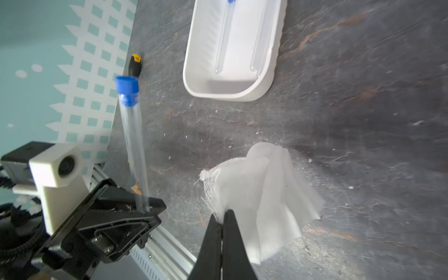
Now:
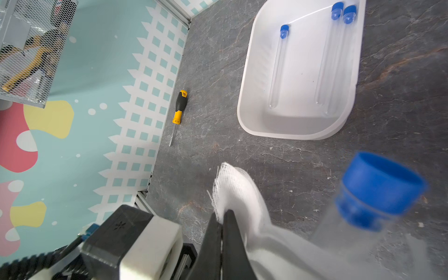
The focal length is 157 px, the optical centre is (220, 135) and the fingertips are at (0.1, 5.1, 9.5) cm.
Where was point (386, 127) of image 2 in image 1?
[298, 88]
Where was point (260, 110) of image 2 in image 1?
[206, 74]
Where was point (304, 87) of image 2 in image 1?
[245, 54]
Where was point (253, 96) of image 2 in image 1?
[199, 60]
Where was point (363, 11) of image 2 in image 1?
out of view
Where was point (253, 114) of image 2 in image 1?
[199, 78]
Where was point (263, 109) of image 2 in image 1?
[210, 74]
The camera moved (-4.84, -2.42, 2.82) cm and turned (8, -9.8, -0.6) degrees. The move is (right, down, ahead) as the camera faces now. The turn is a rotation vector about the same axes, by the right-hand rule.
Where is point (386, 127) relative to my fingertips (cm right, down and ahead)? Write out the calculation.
In image 1: (298, 88)
Lens distortion: small
Without the rotation = (298, 88) rotated by (-8, 9.8, 0.6) degrees = (332, 108)
Disparity in x = 332 − 386 = -54 px
Pixels from centre = 332 − 220 = 112 px
Depth = (focal length × move right − pixels from centre × move ahead) ÷ disparity = (157 × (-4.84) − 112 × 2.82) ÷ (-54) = (-759.88 − 315.84) ÷ (-54) = -1075.72 ÷ (-54) = 19.9 cm
Right of the camera ≈ 21.2 cm
Down from the camera ≈ -1.0 cm
Offset = (right, down, depth) − fingertips = (21.2, -1.0, 19.9) − (0.1, 5.1, 9.5) = (21.1, -6.1, 10.4) cm
Between the fingers? no
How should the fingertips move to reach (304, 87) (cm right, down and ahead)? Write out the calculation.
In image 1: (245, 54)
Lens distortion: small
Without the rotation = (245, 54) rotated by (-8, 9.8, 0.6) degrees = (272, 78)
Disparity in x = 272 − 304 = -32 px
Pixels from centre = 272 − 220 = 52 px
Depth = (focal length × move right − pixels from centre × move ahead) ÷ disparity = (157 × (-4.84) − 52 × 2.82) ÷ (-32) = (-759.88 − 146.64) ÷ (-32) = -906.52 ÷ (-32) = 28.3 cm
Right of the camera ≈ 15.3 cm
Down from the camera ≈ -8.1 cm
Offset = (right, down, depth) − fingertips = (15.3, -8.1, 28.3) − (0.1, 5.1, 9.5) = (15.2, -13.2, 18.8) cm
Between the fingers? no
